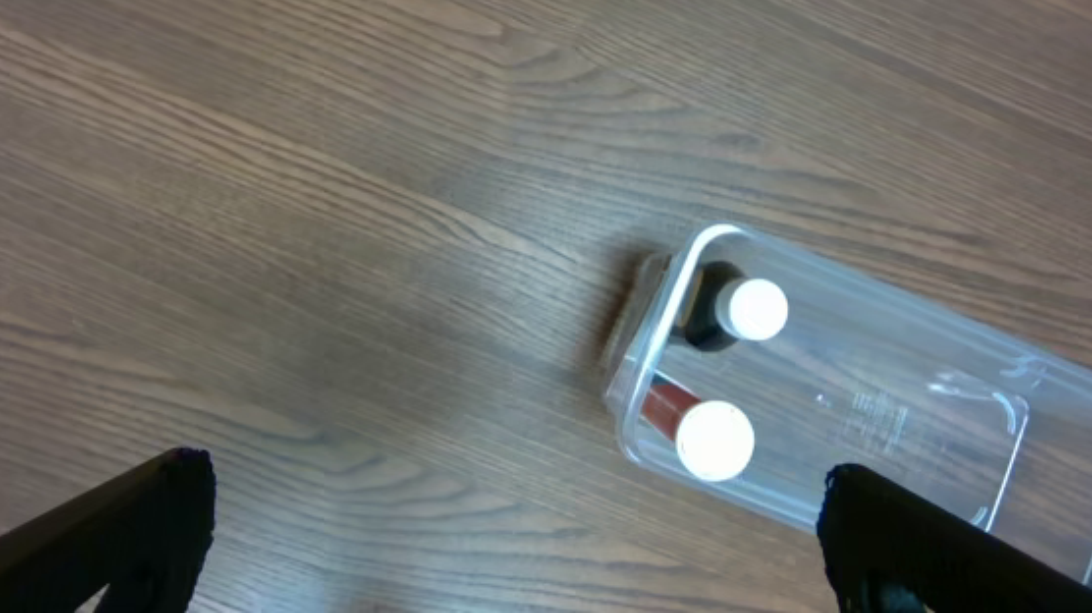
The estimated width of the white cap at x=715, y=439 is 34 millimeters.
